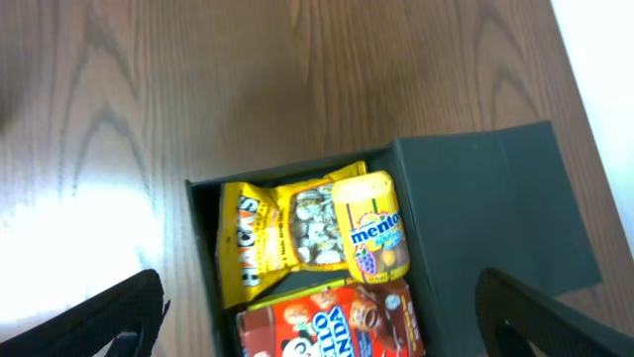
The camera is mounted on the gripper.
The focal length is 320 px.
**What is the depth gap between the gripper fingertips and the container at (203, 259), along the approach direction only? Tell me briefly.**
13.1 centimeters in the pointing direction.

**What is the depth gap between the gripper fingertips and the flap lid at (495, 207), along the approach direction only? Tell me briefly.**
23.1 centimeters in the pointing direction.

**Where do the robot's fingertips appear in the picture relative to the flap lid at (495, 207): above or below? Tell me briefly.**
In the picture, the robot's fingertips are below the flap lid at (495, 207).

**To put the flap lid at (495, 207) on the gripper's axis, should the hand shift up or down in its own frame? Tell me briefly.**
Go down.

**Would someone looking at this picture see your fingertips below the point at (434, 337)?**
No.

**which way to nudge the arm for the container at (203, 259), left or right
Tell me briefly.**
I'd say left.

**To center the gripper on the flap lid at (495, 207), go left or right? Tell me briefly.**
I'm going with right.

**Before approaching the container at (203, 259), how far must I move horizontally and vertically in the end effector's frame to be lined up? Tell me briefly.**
It's 8.8 centimeters to the left and 9.3 centimeters down.

